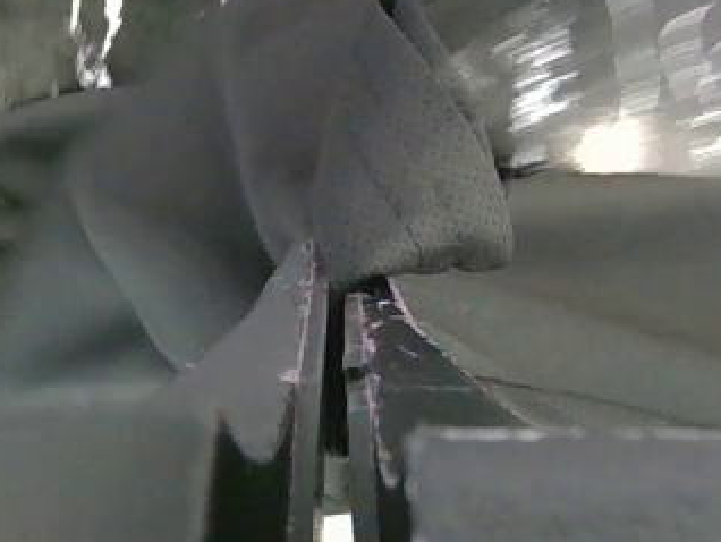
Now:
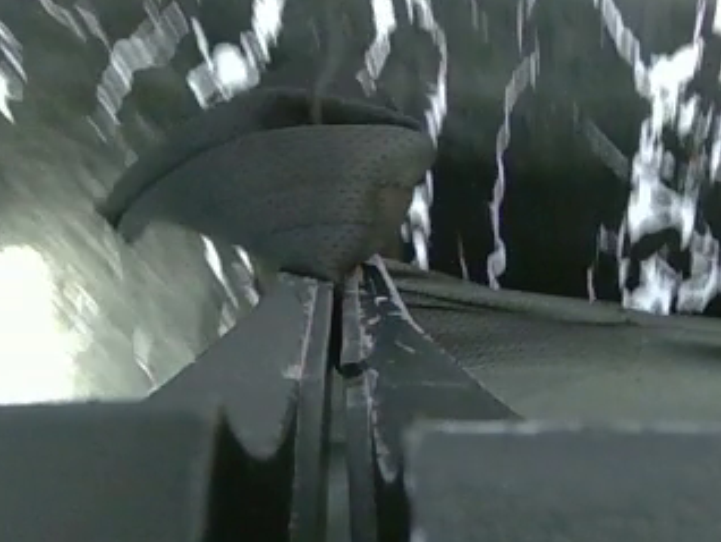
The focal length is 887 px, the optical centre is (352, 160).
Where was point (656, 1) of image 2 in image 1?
out of view
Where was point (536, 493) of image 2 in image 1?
on the gripper
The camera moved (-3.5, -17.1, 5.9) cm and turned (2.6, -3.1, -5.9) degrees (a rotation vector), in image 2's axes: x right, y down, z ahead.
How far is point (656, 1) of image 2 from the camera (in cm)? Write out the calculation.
Same point in image 1: out of view, so can't triangulate
Depth ≈ 32.5 cm
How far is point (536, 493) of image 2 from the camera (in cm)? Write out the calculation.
Same point in image 1: it moves with the camera, so can't triangulate
Depth ≈ 4.1 cm
